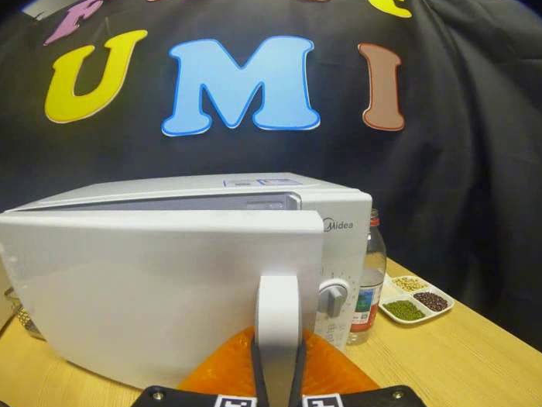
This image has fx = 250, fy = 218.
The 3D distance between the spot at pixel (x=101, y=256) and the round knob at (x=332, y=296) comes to 19.9cm.
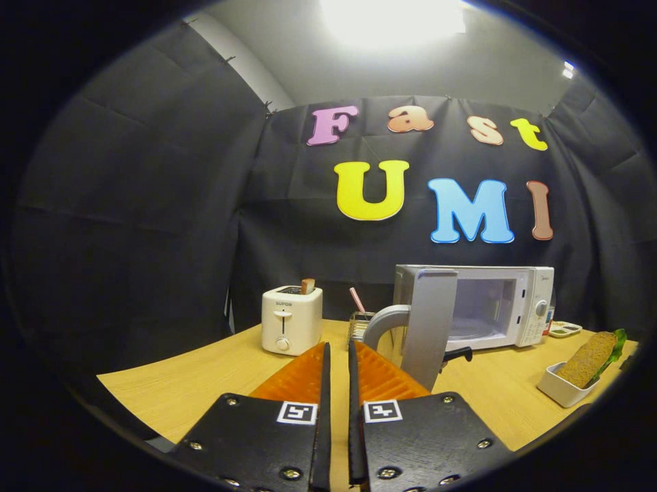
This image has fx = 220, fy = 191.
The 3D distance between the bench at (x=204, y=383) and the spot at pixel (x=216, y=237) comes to 69.7cm.
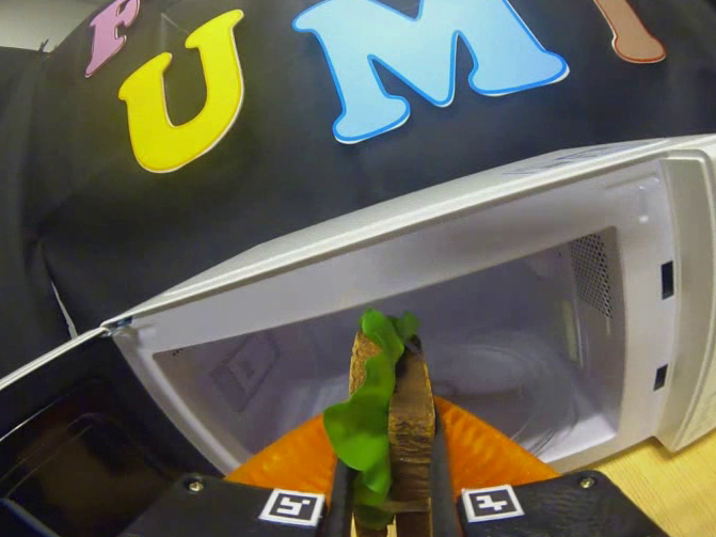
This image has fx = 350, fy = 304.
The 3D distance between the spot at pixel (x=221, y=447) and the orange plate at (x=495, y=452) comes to 19.0cm.
